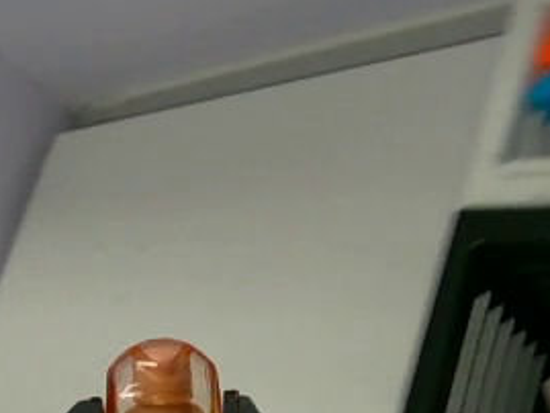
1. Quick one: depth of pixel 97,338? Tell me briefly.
The camera is separated from pixel 97,338 by 61.4 cm.
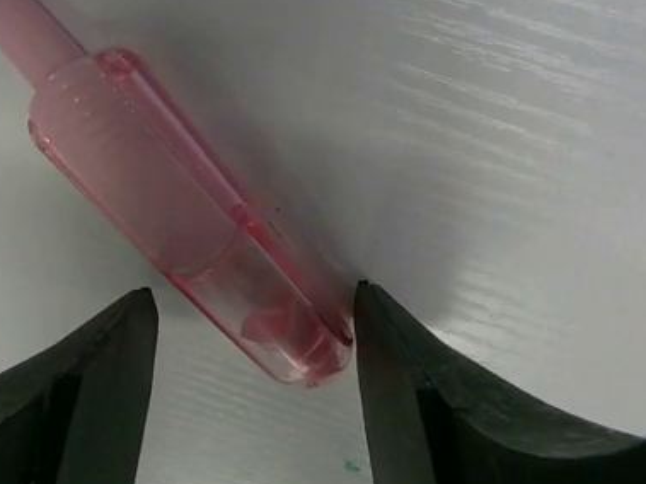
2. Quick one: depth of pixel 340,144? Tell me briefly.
The camera is separated from pixel 340,144 by 13.8 cm.
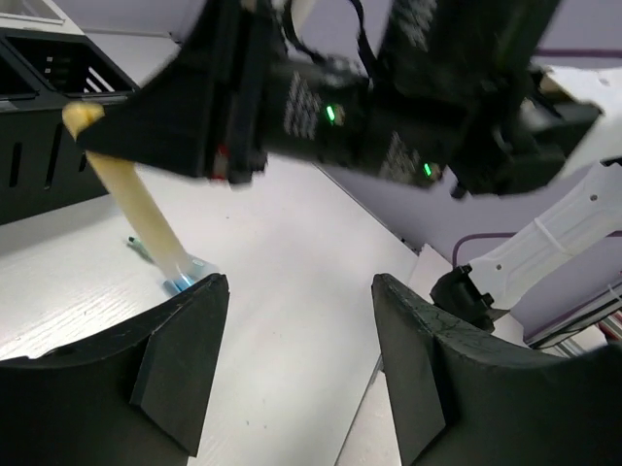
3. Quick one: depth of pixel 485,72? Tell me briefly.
The camera is separated from pixel 485,72 by 17.3 cm.
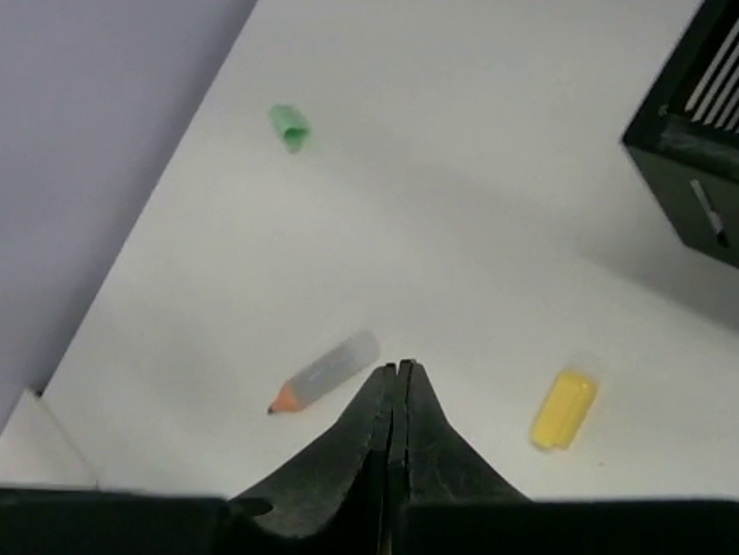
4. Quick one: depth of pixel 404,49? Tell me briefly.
The camera is separated from pixel 404,49 by 54.7 cm.
